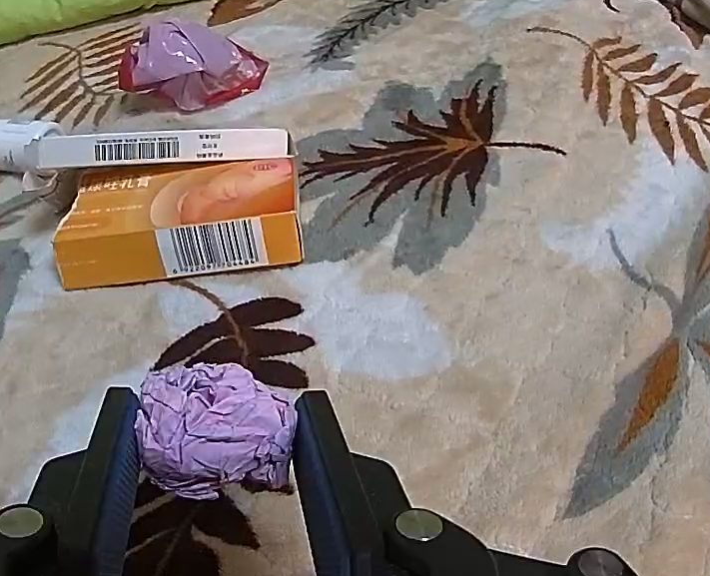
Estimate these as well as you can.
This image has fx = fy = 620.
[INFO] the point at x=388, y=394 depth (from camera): 20.4 cm
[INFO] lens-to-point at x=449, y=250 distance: 25.3 cm
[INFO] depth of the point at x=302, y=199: 28.2 cm
